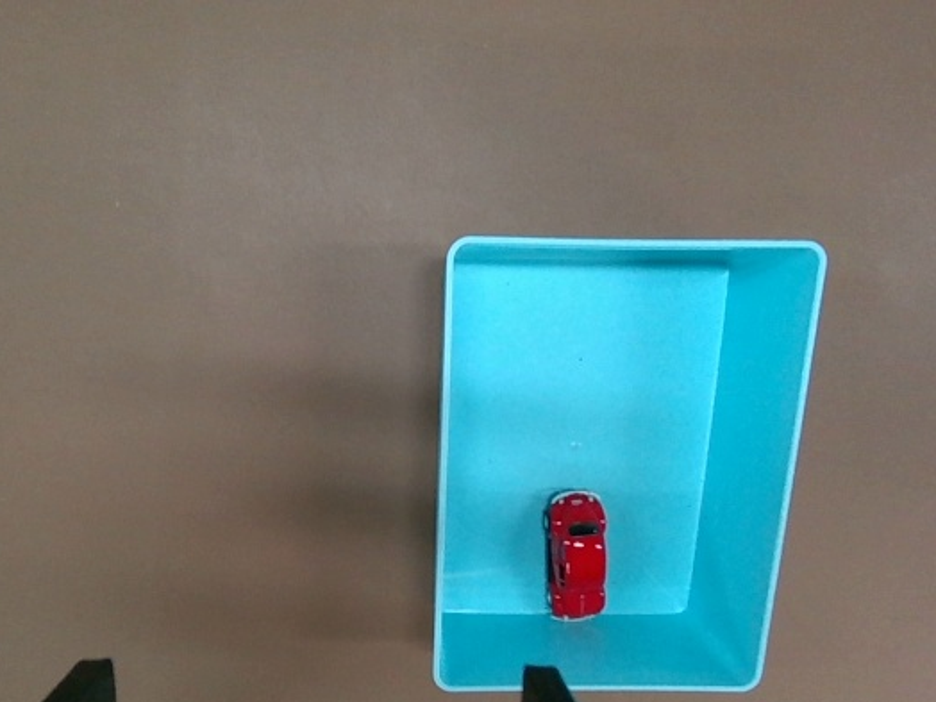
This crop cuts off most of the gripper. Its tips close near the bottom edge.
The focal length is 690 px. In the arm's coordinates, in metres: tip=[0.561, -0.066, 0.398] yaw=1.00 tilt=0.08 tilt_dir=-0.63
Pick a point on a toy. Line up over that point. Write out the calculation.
Toy: at (574, 513)
Going straight down, the gripper lands at: (354, 407)
Offset right in the picture ~ 0.174 m
Offset up in the picture ~ -0.083 m
Picture right, in the arm's axes = (cos(yaw), sin(yaw)) = (cos(1.00), sin(1.00)) = (0.540, 0.841)
Picture up, in the arm's axes = (-sin(yaw), cos(yaw)) = (-0.841, 0.540)
Move = offset right * picture right + offset up * picture up = 0.174 * (0.540, 0.841) + (-0.083) * (-0.841, 0.540) = (0.164, 0.102) m
Target = tip + move = (0.561, -0.066) + (0.164, 0.102) = (0.725, 0.036) m
Length of the move = sqrt(0.164**2 + 0.102**2) = 0.193 m
Lined up to begin with (within 0.02 m)? 0.193 >= 0.02, so no
